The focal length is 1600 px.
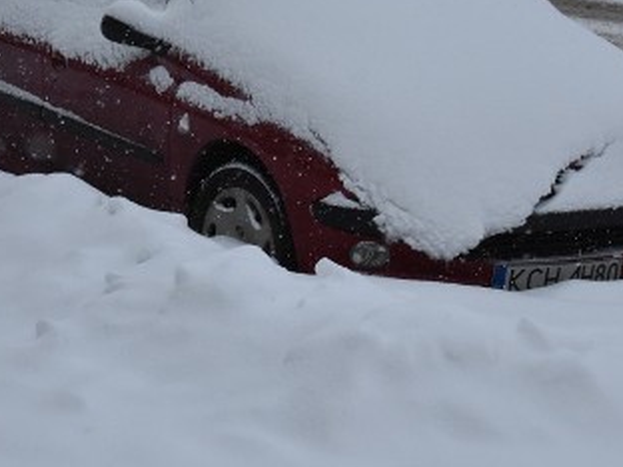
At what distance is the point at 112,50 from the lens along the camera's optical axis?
654 cm

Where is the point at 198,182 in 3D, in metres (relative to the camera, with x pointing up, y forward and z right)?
(0.20, 6.23, -0.44)

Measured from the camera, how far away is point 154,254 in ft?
18.4

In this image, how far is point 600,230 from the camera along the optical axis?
589cm

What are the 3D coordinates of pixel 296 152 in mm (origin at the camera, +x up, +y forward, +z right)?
(290, 5736, -54)

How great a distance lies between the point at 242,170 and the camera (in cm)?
600

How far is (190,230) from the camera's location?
5993 mm

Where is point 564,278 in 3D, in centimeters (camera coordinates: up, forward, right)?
(-16, 578, 91)

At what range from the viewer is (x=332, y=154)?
5.64m

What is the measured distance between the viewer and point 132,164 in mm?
6499

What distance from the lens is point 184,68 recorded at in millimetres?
6180

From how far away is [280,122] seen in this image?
5.78 metres
